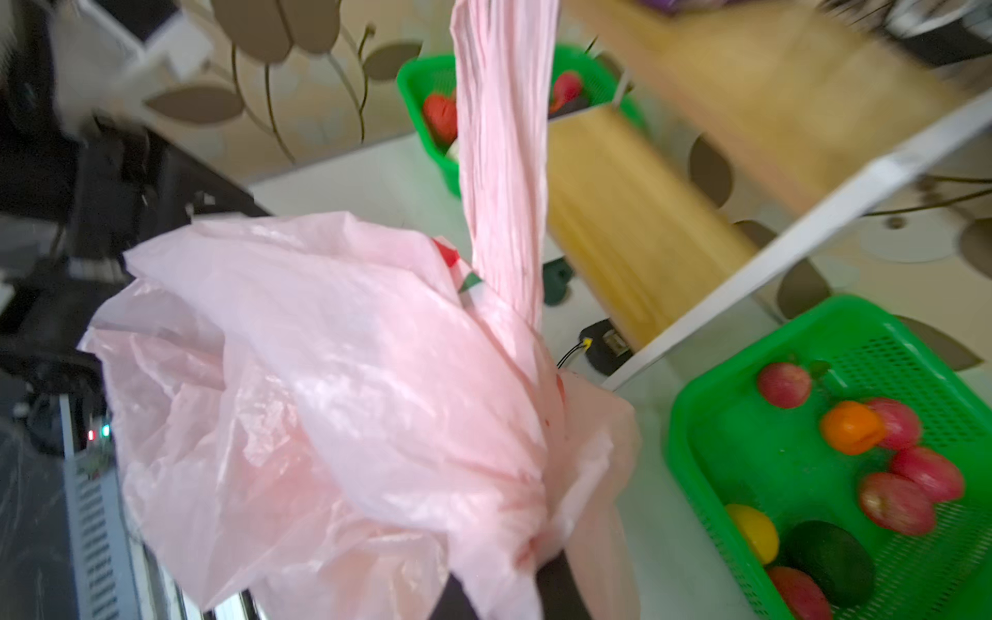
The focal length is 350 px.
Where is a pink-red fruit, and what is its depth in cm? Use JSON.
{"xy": [783, 380], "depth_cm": 44.0}
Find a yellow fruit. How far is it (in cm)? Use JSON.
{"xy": [756, 526], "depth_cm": 34.9}
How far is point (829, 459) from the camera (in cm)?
43.9
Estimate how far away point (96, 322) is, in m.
0.15
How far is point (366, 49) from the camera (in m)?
0.57
